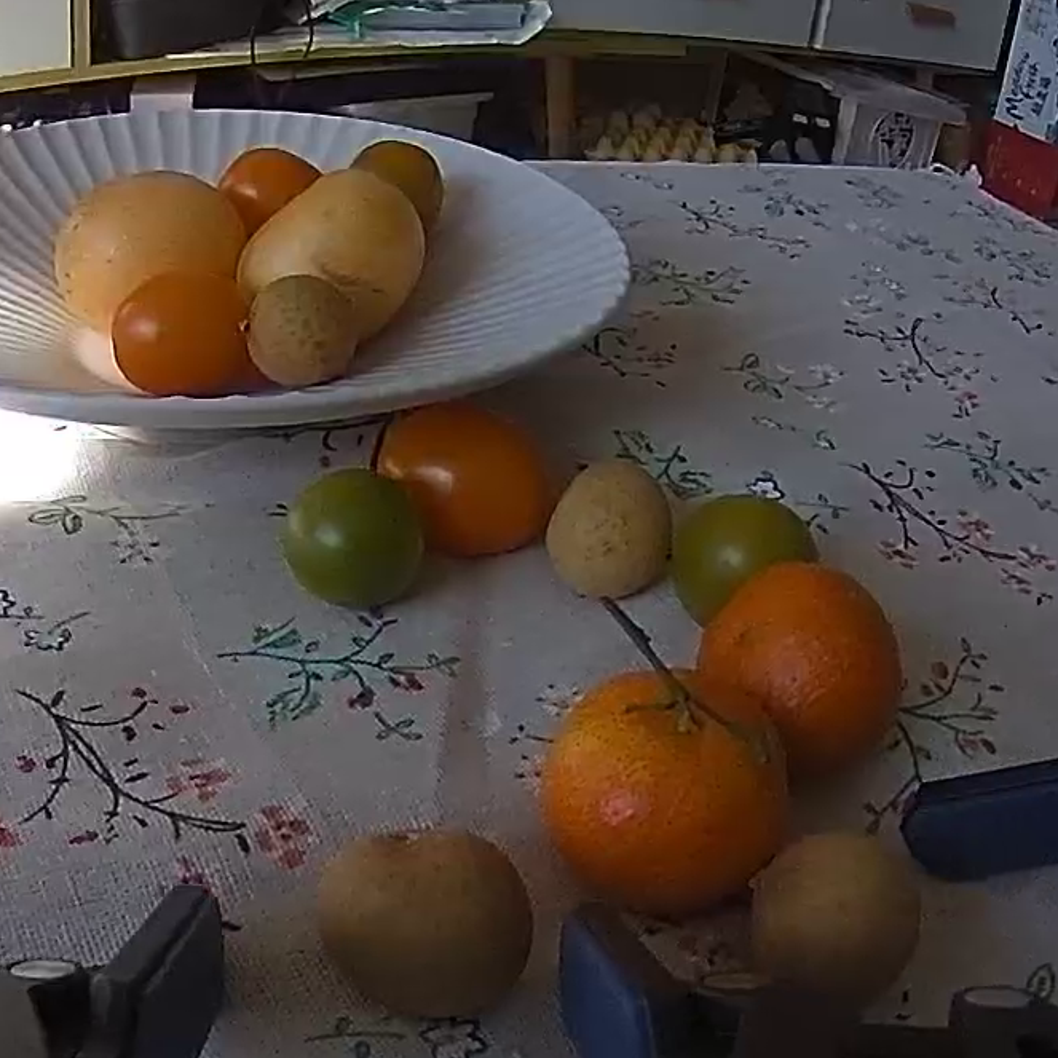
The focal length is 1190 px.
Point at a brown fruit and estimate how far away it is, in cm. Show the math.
Pixel: (423, 923)
Edge pixels: (316, 924), (533, 924)
Size in the image = 533 - 316 = 217 px
True size ≈ 2.8 cm
Depth = focal length · true size / size in the image = 1190 · 2.8 / 217 = 15.4 cm
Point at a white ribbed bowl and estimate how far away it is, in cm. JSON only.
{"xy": [524, 260], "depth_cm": 29.4}
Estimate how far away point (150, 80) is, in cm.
111.3
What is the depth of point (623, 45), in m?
1.298
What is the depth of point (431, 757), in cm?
19.5
